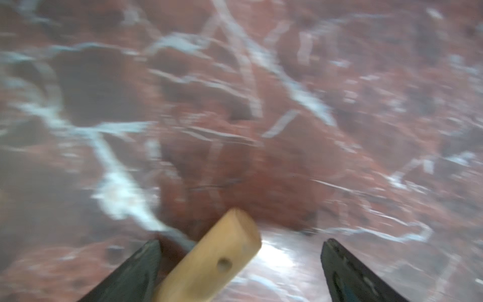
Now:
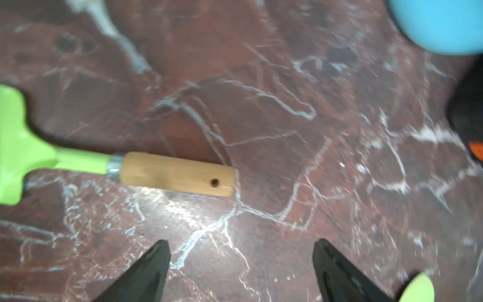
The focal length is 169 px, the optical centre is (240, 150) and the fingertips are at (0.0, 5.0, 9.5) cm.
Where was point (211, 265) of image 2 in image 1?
out of view
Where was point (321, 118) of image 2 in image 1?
[440, 234]
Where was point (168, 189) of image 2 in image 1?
out of view
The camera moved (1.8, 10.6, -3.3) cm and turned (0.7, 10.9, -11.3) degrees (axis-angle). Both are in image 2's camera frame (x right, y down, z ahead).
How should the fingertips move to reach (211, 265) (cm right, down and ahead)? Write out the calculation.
Same point in image 1: out of view, so can't triangulate
Depth by eye: about 16.4 cm
Right of the camera: about -2.8 cm
Down from the camera: about 10.5 cm
Offset = (right, down, depth) - fingertips = (-2.8, 10.5, 16.4) - (0.0, 5.0, 9.5) = (-2.8, 5.5, 6.9) cm
Would closing now pinch that exact spot? no
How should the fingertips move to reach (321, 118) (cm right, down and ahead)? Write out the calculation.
Same point in image 1: (440, 234)
Lens distortion: small
With the camera's turn undone = (440, 234) rotated by (-0.7, -10.9, 11.3) degrees = (362, 251)
Disparity in y = 251 - 118 = 133 px
Pixels from centre = 251 - 150 = 101 px
Depth = (focal length * move down - pixels from centre * move ahead) / disparity = (169 * 10.6 - 101 * (-3.3)) / 133 = (1791.4 - (-333.3)) / 133 = 2124.7 / 133 = 16.0 cm
Right of the camera: about 7.5 cm
Down from the camera: about -2.8 cm
Offset = (right, down, depth) - fingertips = (7.5, -2.8, 16.0) - (0.0, 5.0, 9.5) = (7.5, -7.8, 6.5) cm
Would closing now pinch that exact spot? no
